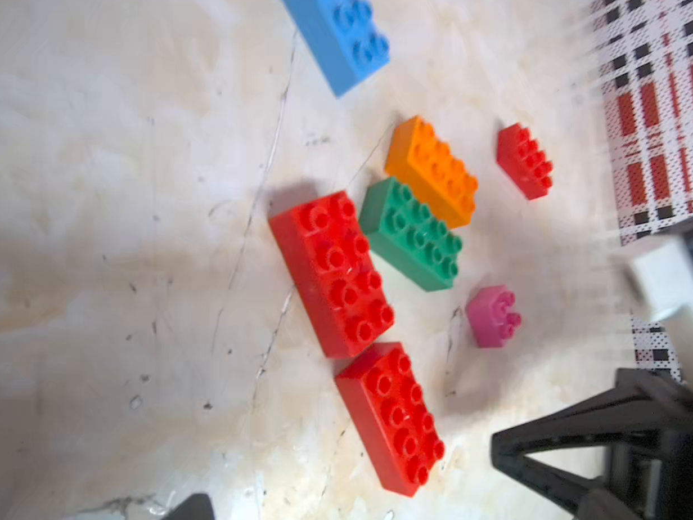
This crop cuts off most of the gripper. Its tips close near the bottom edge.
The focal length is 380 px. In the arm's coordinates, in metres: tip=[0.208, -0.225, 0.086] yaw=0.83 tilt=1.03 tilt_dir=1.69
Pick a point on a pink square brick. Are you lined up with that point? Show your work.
Pink square brick: at (494, 317)
Spot straight below the gripper: (252, 474)
Gap right in the picture ~ 0.154 m
Gap up in the picture ~ 0.076 m
Picture right, in the arm's axes = (cos(yaw), sin(yaw)) = (cos(0.83), sin(0.83)) = (0.675, 0.738)
Picture up, in the arm's axes = (-sin(yaw), cos(yaw)) = (-0.738, 0.675)
Move = gap right * picture right + gap up * picture up = 0.154 * (0.675, 0.738) + 0.076 * (-0.738, 0.675) = (0.048, 0.165) m
Goal = tip + move = (0.208, -0.225) + (0.048, 0.165) = (0.256, -0.060) m
Distance to move = sqrt(0.048**2 + 0.165**2) = 0.172 m
Lined up (within 0.02 m)? 0.172 >= 0.02, so no
